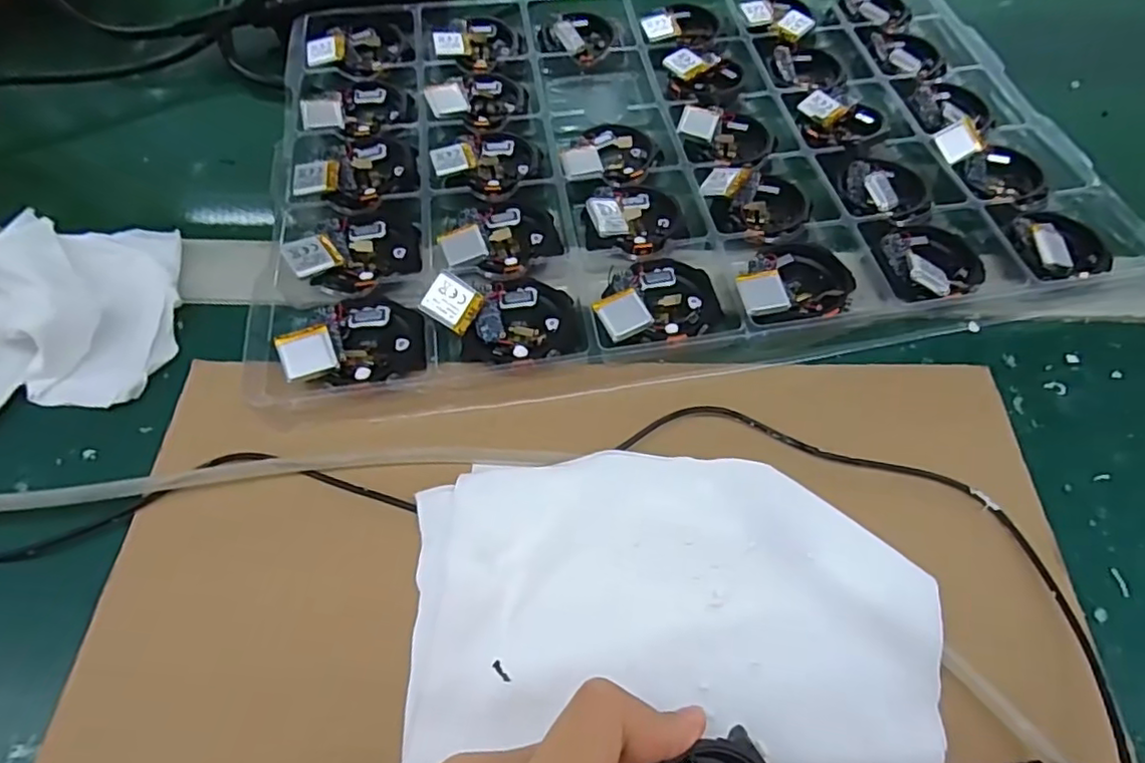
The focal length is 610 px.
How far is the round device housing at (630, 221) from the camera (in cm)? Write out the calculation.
Opposite edges: (582, 221), (681, 221)
Physical size ≈ 5.2 cm
Size in the image = 681 - 582 = 99 px
Distance = focal length × physical size / size in the image = 610 × 5.2 / 99 = 32.0 cm
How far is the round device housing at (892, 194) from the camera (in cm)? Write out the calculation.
Opposite edges: (842, 182), (930, 199)
Physical size ≈ 4.9 cm
Size in the image = √((930 - 842)² + (199 - 182)²) = 90 px
Distance = focal length × physical size / size in the image = 610 × 4.9 / 90 = 33.2 cm
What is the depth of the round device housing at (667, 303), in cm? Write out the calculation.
Opposite edges: (598, 321), (721, 306)
Physical size ≈ 5.9 cm
Size in the image = √((721 - 598)² + (321 - 306)²) = 124 px
Distance = focal length × physical size / size in the image = 610 × 5.9 / 124 = 29.0 cm
